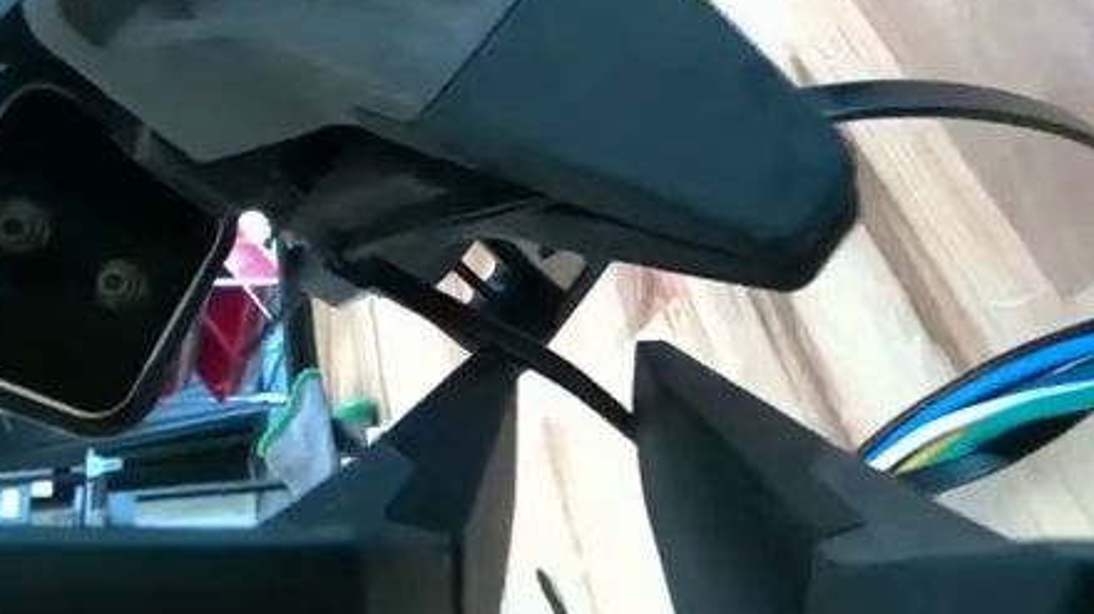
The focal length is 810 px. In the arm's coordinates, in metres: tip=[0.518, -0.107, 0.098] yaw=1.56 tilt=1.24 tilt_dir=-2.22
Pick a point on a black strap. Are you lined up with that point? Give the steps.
Black strap: pixel (893, 98)
Going straight down, the gripper lands at: (1022, 390)
Offset right in the image ≈ 0.037 m (measured in the arm's xy plane; from this camera angle, the point appears left of the landing spot)
Offset up in the image ≈ 0.028 m
Image right, in the arm's axes = (cos(yaw), sin(yaw)) = (cos(1.56), sin(1.56)) = (0.011, 1.000)
Image up, in the arm's axes = (-sin(yaw), cos(yaw)) = (-1.000, 0.011)
Move = offset right × image right + offset up × image up = 0.037 × (0.011, 1.000) + 0.028 × (-1.000, 0.011) = (-0.028, 0.037) m
Target = tip + move = (0.518, -0.107) + (-0.028, 0.037) = (0.490, -0.070) m
Distance to move = √((-0.028)² + 0.037²) = 0.046 m
Lined up (within 0.02 m)? 0.046 ≥ 0.02, so no
